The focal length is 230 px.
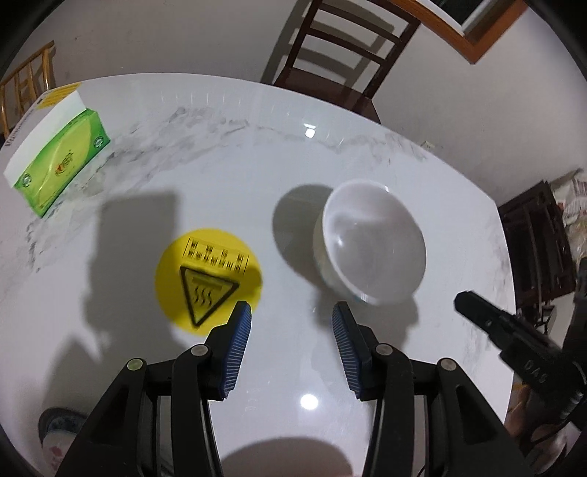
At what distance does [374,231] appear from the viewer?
0.245m

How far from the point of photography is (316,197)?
0.253m

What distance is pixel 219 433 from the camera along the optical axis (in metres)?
0.144

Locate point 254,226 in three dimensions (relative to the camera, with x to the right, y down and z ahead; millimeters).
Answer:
(-37, -22, 220)

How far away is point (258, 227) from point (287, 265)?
0.047 meters

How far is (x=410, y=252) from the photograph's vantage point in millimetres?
207

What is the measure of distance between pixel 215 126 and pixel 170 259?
0.587 feet

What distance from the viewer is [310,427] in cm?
16.8

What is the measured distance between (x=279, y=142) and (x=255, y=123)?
1.77 inches

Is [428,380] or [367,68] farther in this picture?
[367,68]

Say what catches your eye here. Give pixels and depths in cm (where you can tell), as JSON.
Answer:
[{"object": "green tissue box", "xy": [62, 161]}, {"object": "white bowl", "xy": [371, 246], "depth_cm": 25.1}, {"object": "patterned dish", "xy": [58, 428]}, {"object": "round yellow hot-surface sticker", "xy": [207, 275], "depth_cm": 19.1}, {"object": "marble worktop", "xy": [386, 173], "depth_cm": 31.0}]

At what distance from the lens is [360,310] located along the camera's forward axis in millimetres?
224

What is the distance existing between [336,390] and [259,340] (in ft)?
0.308

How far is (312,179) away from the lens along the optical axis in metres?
0.261

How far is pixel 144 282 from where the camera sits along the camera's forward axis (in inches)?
6.69

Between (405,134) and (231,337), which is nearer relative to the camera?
(231,337)

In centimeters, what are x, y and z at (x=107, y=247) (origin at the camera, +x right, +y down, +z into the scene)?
(-18.1, -0.2, 16.6)

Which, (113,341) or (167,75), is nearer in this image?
(113,341)
